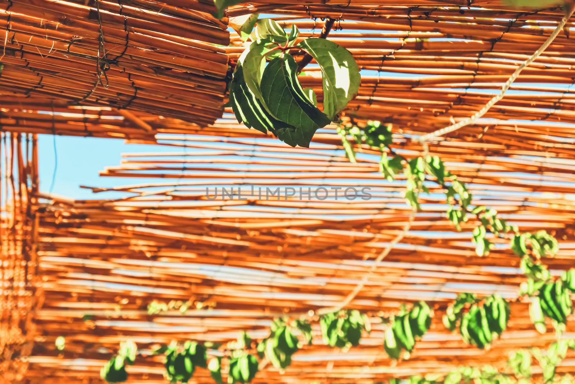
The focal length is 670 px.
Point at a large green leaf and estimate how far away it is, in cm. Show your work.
Pixel: (291, 102)
Edge pixels: (271, 61), (308, 145)
Apparent size = sqrt((308 - 271)**2 + (145 - 61)**2) = 92 px
True size ~ 9.0 cm
Distance = focal length * true size / apparent size = 670 * 9.0 / 92 = 65.5 cm
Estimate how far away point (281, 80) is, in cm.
65.5
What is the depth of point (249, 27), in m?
0.75
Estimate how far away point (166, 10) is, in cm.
73.3
